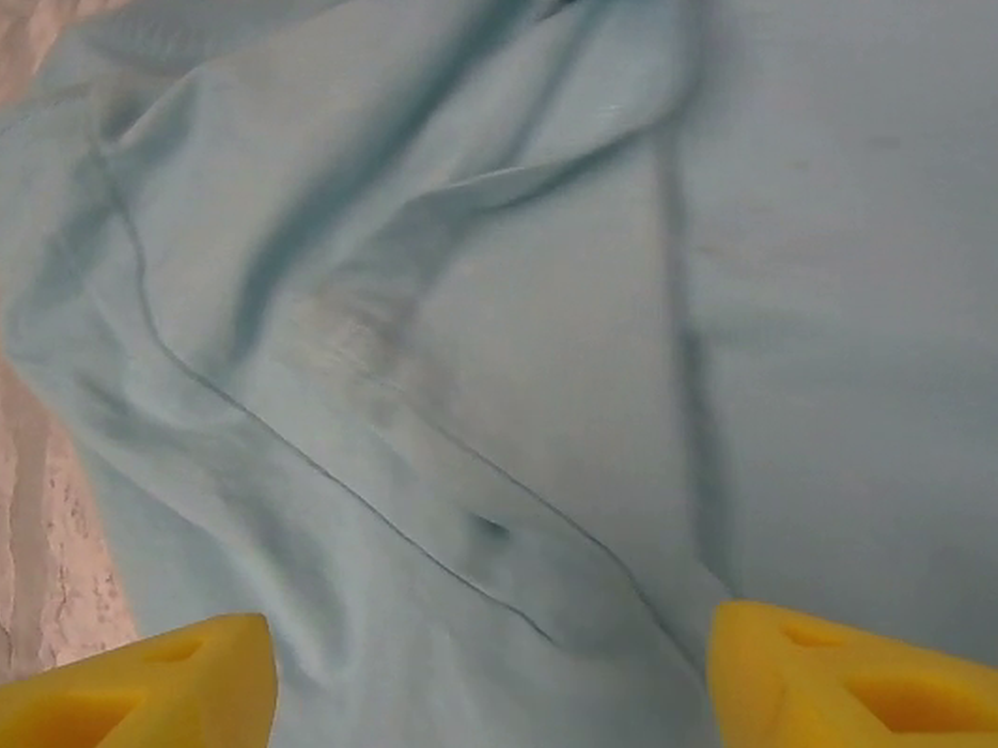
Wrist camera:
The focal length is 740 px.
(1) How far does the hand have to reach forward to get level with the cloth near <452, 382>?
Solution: 3.7 inches.
